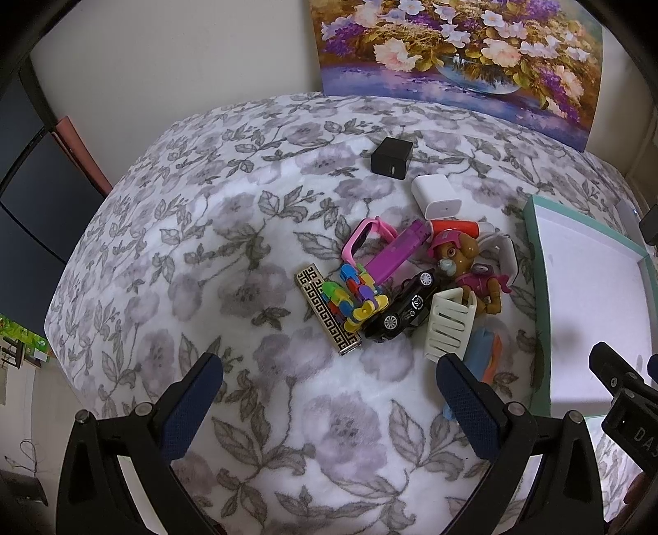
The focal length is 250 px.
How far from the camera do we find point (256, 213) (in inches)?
10.99

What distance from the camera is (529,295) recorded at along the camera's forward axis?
0.610 feet

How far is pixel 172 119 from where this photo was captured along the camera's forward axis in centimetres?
55.6

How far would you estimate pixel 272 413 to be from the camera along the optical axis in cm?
17.9

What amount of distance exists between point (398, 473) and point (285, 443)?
0.090 metres

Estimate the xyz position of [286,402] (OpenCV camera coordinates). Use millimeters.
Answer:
(-32, 94, 182)

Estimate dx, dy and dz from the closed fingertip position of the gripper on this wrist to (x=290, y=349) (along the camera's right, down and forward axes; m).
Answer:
(-0.031, 0.020, 0.072)

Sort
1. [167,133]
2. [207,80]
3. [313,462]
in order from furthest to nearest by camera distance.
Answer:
[167,133] → [207,80] → [313,462]

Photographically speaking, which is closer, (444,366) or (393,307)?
(444,366)

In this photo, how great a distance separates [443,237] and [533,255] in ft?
0.378

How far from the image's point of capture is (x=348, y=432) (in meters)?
0.165

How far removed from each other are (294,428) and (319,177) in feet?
0.891

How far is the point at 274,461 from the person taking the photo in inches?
6.26

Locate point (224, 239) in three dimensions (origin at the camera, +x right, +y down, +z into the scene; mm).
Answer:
(-118, -50, 270)

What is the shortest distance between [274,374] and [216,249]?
0.156m

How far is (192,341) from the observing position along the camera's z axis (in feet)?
0.715

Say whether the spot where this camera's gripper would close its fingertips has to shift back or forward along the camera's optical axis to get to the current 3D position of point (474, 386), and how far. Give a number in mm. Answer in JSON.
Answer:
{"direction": "back", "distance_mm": 55}

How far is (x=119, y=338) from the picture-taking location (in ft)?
0.763

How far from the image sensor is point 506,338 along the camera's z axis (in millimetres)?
175

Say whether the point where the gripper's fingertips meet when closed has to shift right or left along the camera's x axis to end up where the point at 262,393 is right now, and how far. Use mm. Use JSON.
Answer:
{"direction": "left", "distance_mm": 53}

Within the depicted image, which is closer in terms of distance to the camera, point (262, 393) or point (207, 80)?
point (262, 393)

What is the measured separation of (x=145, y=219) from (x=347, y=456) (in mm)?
429

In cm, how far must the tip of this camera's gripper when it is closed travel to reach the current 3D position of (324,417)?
7.9

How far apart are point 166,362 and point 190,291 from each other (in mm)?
80

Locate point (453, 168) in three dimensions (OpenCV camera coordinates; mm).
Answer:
(160, -145, 269)

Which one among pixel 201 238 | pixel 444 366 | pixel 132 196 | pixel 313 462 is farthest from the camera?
pixel 132 196

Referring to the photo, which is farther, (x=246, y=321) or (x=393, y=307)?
(x=246, y=321)
